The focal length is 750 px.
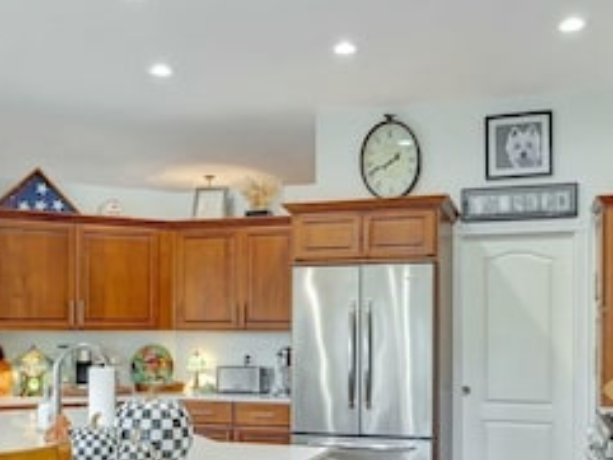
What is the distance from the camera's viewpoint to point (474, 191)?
5.30m

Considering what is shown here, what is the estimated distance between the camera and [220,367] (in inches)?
239

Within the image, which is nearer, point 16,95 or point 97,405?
point 97,405

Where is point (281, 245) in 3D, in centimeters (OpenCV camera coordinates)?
(-20, 14, 586)

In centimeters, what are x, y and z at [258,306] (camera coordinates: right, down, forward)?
(-38, 61, 582)

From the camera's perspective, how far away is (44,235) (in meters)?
5.79

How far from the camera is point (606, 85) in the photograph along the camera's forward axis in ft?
16.4

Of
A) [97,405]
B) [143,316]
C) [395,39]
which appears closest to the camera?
[97,405]

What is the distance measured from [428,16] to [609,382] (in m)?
2.44

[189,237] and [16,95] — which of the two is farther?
[189,237]

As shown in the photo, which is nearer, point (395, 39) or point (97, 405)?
point (97, 405)

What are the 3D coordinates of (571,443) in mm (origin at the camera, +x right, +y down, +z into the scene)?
(1788, 1458, 4989)

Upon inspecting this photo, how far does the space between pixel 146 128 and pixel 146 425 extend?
151 inches

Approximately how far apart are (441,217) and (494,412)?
57.6 inches

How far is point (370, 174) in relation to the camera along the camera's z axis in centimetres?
546

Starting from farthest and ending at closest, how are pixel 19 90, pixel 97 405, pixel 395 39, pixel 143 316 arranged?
1. pixel 143 316
2. pixel 19 90
3. pixel 395 39
4. pixel 97 405

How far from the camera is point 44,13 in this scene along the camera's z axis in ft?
12.4

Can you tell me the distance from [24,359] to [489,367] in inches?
142

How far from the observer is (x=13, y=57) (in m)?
4.36

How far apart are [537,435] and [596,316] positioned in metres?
0.92

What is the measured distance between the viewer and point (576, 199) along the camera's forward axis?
5099mm

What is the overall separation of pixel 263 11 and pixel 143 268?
2.85m

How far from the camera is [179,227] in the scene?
609cm
